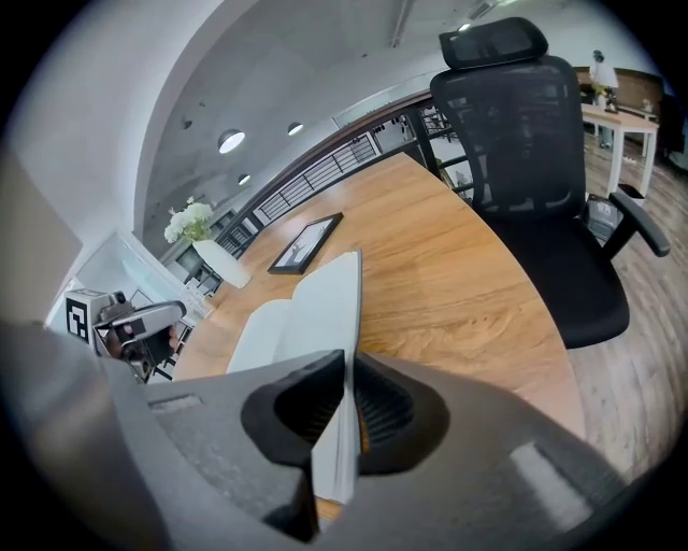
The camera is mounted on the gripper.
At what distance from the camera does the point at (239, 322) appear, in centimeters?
34.3 cm.
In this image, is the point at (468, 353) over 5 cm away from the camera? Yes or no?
Yes.
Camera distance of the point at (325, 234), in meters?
0.383 m.
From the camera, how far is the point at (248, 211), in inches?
43.2 in.
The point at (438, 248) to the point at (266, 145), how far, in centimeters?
669.2 cm.
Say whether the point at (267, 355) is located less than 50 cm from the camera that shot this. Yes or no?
Yes.
